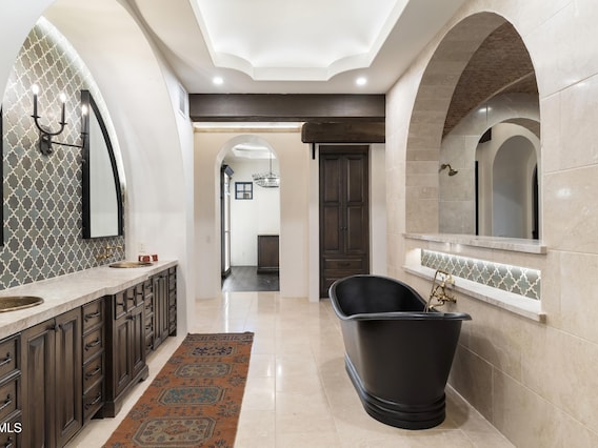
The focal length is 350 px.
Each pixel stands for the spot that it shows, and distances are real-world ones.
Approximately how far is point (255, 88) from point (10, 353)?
3.52 meters

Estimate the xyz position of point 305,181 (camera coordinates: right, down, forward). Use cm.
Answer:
(11, -74, 609)

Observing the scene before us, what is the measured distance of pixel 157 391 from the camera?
9.01 feet

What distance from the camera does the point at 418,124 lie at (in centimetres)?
364

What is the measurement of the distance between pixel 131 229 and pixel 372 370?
10.1 ft

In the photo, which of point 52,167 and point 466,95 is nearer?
point 52,167

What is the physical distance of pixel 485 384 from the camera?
2417 millimetres

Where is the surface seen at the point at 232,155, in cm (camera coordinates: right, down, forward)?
(-184, -189, 957)

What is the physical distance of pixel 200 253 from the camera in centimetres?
601

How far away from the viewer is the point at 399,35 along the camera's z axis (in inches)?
119

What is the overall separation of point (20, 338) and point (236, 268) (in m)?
8.57

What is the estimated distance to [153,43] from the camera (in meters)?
3.02

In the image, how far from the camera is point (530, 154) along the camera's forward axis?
6327 millimetres

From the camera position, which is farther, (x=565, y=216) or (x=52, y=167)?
(x=52, y=167)

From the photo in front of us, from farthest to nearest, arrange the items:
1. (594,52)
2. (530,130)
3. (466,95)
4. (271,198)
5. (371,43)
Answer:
(271,198)
(530,130)
(466,95)
(371,43)
(594,52)

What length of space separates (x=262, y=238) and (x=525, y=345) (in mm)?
7617

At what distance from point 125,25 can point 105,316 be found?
219 cm

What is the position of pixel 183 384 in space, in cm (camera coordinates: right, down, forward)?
(-96, 133, 288)

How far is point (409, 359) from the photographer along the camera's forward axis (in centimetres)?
225

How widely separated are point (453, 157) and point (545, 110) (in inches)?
124

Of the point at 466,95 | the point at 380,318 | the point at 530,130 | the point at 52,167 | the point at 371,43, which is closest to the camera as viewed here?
the point at 380,318

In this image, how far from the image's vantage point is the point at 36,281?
242 centimetres

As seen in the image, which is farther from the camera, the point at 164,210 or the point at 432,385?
the point at 164,210
